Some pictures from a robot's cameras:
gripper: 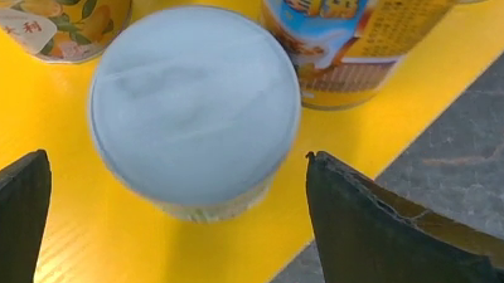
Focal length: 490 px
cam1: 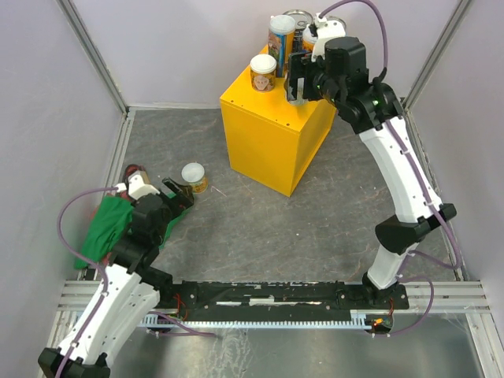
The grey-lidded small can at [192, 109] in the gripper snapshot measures 6.7 centimetres across.
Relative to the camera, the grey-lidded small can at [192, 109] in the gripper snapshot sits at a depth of 15.4 centimetres.
